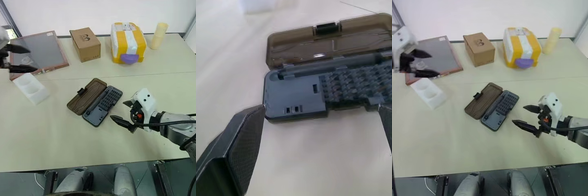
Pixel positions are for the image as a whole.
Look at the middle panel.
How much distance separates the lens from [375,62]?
21.3cm

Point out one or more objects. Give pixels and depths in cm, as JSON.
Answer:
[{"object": "screwdriver bit case", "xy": [292, 95], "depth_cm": 20.9}]

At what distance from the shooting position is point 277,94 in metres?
0.21

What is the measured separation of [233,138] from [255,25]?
33.9 cm

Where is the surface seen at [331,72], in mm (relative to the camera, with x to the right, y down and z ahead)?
(52, -34, 219)

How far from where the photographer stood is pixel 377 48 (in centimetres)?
23.6

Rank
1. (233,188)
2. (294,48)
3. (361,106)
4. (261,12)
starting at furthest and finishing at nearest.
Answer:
(261,12)
(294,48)
(361,106)
(233,188)

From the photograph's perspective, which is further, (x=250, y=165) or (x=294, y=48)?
(x=294, y=48)

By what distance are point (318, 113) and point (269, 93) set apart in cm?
7.1

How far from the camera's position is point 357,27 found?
0.27m

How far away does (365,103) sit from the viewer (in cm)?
18.8

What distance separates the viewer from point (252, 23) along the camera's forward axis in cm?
35.3

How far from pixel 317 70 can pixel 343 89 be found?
4.7cm

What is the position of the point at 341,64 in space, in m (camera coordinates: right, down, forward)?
(0.066, -0.047, 0.222)

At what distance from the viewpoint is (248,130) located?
72 millimetres

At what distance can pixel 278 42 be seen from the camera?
28.4cm

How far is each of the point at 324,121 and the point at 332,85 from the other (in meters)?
0.05

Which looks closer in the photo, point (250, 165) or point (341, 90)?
point (250, 165)
